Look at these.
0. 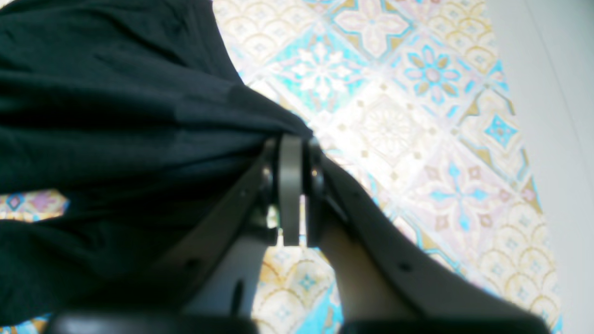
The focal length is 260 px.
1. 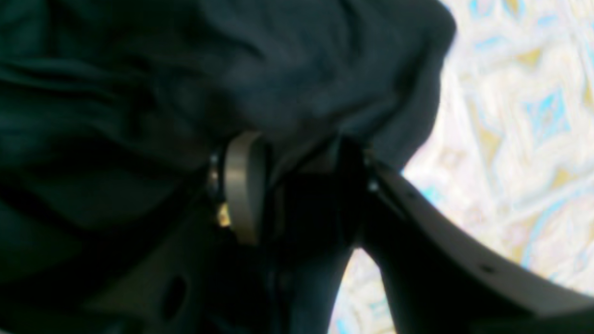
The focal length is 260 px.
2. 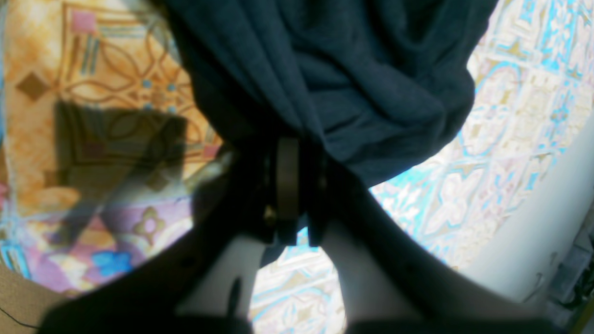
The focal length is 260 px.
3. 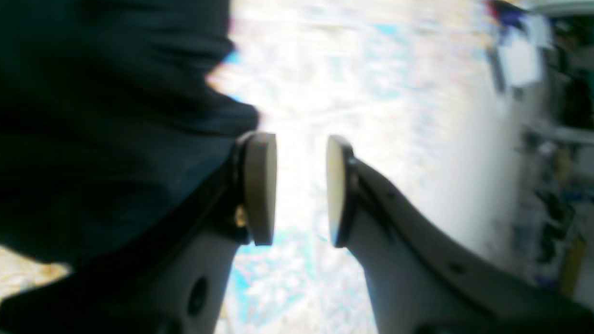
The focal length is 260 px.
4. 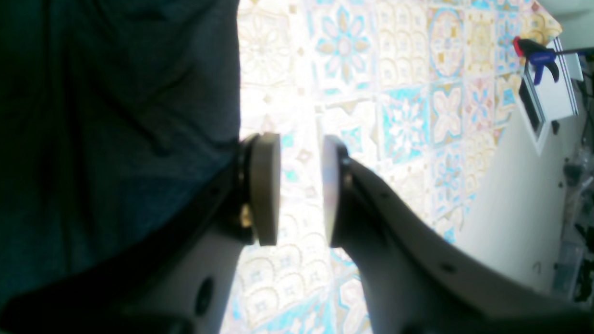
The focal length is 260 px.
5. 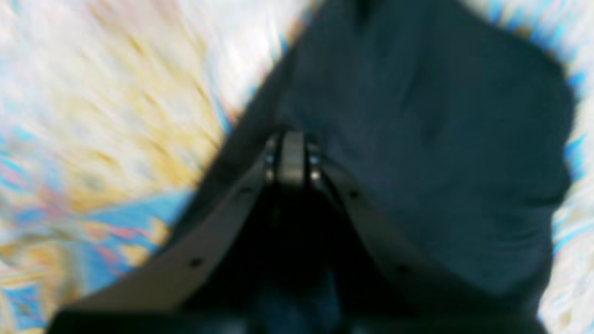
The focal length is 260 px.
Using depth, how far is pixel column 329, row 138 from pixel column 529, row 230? ~13.0 cm
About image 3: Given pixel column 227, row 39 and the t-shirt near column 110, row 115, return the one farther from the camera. pixel column 227, row 39
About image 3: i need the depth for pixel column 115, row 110 ~14.3 cm
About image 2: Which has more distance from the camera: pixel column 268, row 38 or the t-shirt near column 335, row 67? the t-shirt near column 335, row 67
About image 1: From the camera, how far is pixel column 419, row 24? ~12.6 cm
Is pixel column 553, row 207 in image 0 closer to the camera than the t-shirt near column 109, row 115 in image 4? no
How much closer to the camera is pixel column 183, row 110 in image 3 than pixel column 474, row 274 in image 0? 6.1 cm
